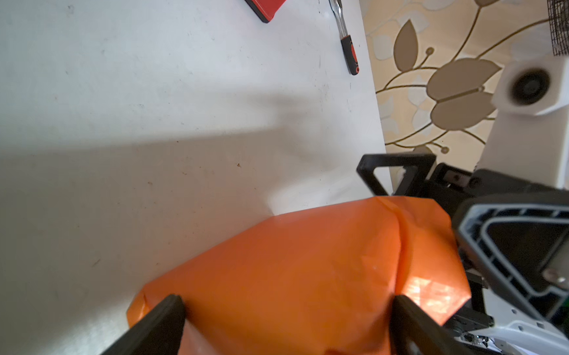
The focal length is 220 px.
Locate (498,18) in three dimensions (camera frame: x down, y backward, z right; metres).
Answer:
(-0.317, -0.465, 0.457)

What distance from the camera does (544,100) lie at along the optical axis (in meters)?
0.148

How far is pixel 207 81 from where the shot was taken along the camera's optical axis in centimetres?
18.4

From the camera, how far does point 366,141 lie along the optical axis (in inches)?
18.82

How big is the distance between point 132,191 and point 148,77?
0.237 feet

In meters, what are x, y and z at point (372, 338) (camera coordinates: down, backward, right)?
(0.053, -0.075, 0.031)

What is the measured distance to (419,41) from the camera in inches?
21.78

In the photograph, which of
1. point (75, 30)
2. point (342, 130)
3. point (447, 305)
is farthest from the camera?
point (342, 130)

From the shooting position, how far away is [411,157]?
20.4cm

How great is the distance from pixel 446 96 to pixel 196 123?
2.030 feet

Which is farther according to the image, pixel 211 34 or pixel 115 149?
pixel 211 34

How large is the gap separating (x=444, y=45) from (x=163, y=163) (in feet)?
2.181

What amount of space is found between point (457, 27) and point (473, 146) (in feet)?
0.860

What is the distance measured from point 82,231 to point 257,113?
161 mm

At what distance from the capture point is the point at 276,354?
7.2cm

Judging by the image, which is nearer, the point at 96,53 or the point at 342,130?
the point at 96,53

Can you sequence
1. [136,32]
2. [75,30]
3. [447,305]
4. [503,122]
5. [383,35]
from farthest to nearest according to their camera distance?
[383,35], [503,122], [136,32], [75,30], [447,305]

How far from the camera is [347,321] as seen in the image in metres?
0.074

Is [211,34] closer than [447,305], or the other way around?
[447,305]

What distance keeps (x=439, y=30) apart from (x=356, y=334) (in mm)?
688

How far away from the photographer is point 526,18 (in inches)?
17.40

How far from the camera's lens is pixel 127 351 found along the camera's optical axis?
63 millimetres

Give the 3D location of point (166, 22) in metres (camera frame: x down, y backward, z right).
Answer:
(-0.107, -0.164, -0.087)
